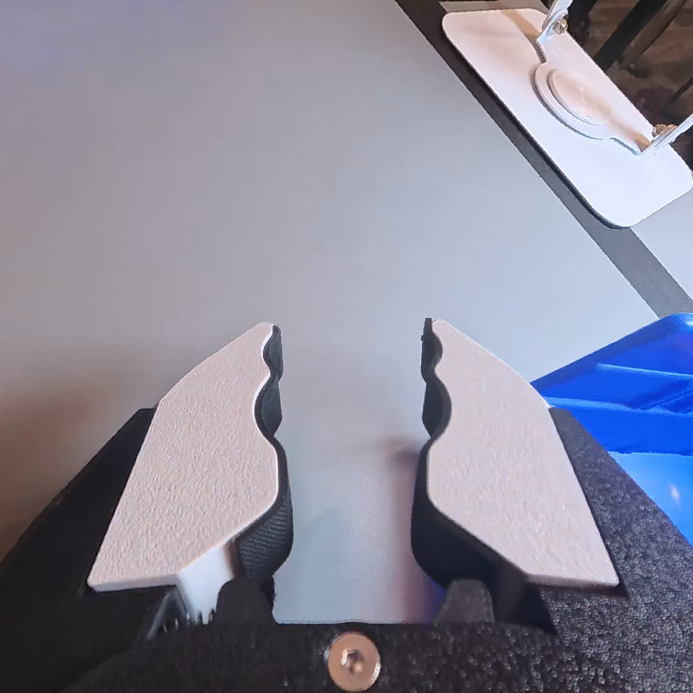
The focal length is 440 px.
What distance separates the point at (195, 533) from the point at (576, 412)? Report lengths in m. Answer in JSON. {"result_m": 0.156}
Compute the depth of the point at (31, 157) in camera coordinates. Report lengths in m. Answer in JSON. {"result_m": 0.193}
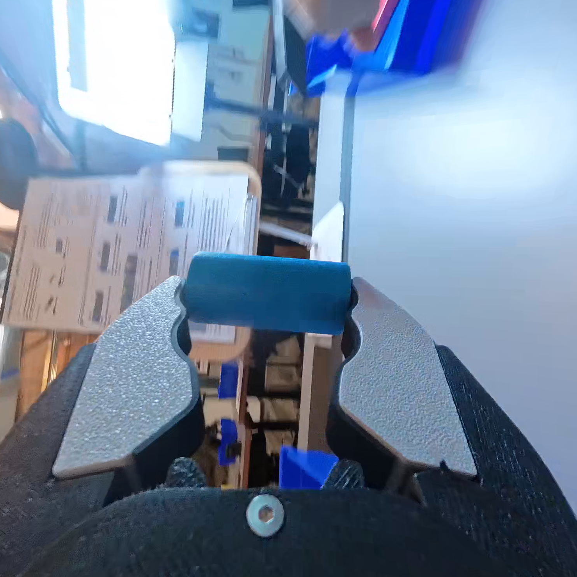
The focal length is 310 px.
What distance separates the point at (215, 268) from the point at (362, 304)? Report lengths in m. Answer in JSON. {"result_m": 0.055}
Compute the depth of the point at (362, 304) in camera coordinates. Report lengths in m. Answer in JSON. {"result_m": 0.109}
